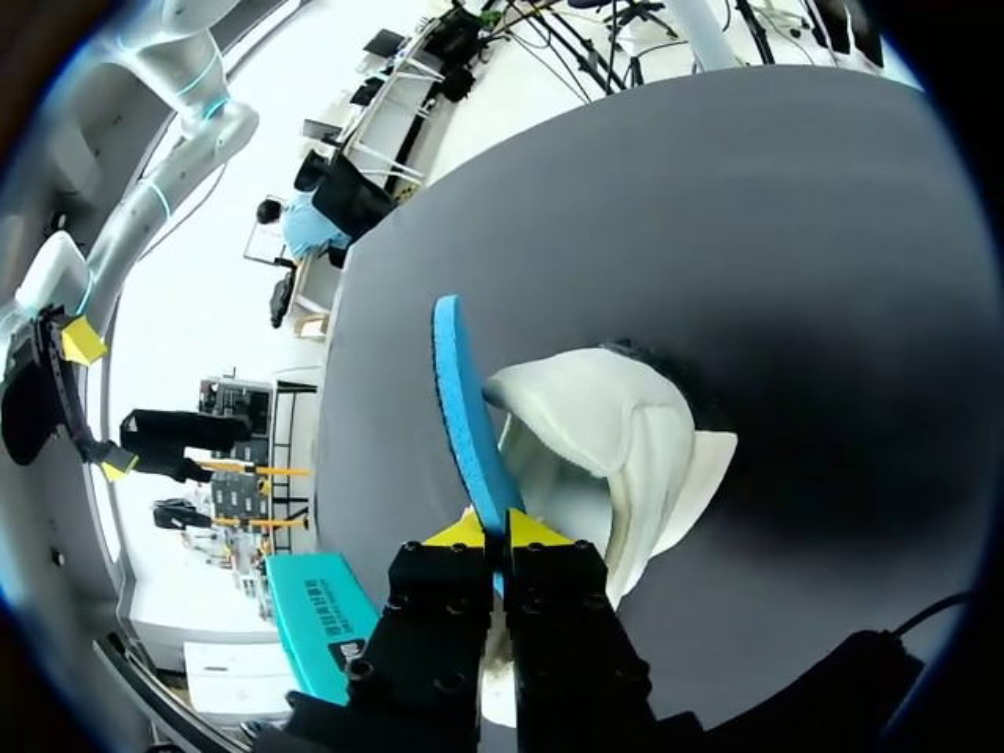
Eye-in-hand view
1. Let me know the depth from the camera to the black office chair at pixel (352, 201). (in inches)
66.5 inches.
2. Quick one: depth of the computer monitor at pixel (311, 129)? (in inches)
73.5 inches.
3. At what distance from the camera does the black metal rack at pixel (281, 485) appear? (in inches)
101.3 inches.
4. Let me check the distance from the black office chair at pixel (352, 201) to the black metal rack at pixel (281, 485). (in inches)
100.9 inches.
